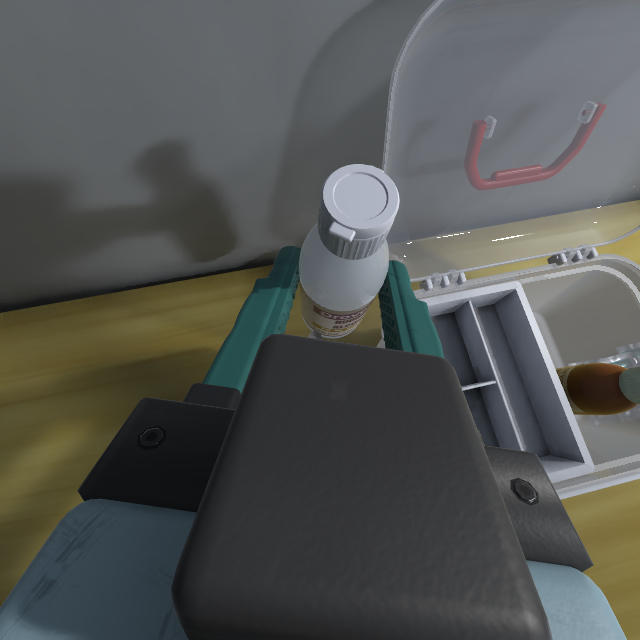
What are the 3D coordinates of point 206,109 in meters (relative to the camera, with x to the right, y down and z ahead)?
(-0.064, -0.119, 0.181)

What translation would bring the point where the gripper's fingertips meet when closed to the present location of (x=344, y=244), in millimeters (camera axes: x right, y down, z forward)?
(-3, 1, -58)

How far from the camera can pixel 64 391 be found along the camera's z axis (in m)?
0.32

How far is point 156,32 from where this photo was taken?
14.3 cm

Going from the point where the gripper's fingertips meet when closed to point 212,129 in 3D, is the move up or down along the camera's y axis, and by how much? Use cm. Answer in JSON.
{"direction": "up", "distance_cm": 8.9}

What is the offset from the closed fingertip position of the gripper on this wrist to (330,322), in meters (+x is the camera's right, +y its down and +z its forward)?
(-0.005, 0.028, 0.008)

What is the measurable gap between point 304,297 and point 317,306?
0.037 ft

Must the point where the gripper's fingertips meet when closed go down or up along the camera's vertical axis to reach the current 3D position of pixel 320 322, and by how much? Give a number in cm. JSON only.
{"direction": "down", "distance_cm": 2.8}

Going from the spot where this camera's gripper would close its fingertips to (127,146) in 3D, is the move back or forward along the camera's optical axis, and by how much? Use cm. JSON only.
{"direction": "forward", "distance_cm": 2.7}

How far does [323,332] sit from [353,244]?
0.325 feet

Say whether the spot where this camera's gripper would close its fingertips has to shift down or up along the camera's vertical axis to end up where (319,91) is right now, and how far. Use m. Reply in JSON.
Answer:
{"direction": "up", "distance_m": 0.105}

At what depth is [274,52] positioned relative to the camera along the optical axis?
0.526ft

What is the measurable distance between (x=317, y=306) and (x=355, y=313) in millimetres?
20

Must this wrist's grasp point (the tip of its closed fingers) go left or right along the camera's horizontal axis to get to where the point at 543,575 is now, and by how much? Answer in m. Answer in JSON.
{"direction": "right", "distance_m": 0.021}

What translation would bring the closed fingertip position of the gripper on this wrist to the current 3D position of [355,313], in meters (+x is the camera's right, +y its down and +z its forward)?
(0.007, 0.023, -0.005)

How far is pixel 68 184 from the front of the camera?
0.691 feet

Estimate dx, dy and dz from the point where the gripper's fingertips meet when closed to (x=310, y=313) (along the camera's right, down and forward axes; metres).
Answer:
(-0.016, 0.023, 0.012)

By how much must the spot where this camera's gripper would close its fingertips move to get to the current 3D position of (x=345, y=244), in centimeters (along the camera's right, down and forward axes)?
(-0.2, 0.1, -5.8)

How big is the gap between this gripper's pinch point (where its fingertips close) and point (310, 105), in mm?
107

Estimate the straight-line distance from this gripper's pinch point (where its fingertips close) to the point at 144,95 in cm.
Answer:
13.6
